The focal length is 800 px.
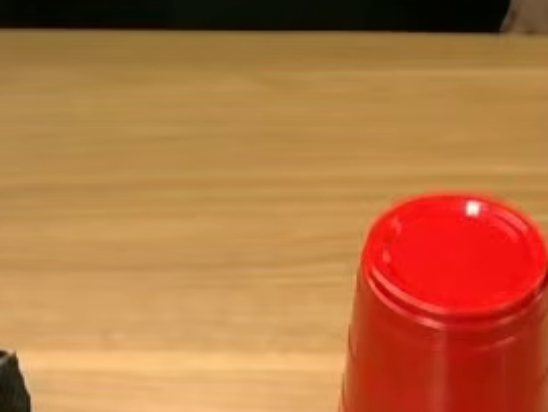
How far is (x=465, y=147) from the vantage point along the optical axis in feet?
1.67

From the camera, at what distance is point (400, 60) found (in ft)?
2.00

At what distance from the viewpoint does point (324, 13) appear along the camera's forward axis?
712 millimetres

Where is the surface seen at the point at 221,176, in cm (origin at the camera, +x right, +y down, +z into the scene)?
(-3.1, -1.9, 50.1)

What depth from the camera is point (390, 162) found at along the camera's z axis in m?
0.50

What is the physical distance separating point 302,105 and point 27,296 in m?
0.23

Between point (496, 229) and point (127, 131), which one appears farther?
point (127, 131)

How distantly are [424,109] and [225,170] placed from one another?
148 millimetres

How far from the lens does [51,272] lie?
1.448ft

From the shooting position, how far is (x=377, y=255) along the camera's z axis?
0.860 ft

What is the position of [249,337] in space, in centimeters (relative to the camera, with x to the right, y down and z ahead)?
(-1.0, 6.2, 39.3)

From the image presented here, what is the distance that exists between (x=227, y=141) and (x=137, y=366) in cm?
18.7

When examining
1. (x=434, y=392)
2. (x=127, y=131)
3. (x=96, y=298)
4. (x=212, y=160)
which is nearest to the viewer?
(x=434, y=392)

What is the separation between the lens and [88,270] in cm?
44.1

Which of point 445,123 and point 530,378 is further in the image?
point 445,123

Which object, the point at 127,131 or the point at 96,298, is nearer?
the point at 96,298

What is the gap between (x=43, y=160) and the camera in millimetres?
528

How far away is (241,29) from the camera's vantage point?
2.376ft

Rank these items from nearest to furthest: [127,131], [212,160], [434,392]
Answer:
[434,392] < [212,160] < [127,131]

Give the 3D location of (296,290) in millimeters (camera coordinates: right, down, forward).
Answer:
(12, 42, 416)

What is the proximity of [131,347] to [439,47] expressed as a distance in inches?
14.06

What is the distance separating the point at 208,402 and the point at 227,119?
0.24 meters

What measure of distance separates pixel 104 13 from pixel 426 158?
36.4 cm
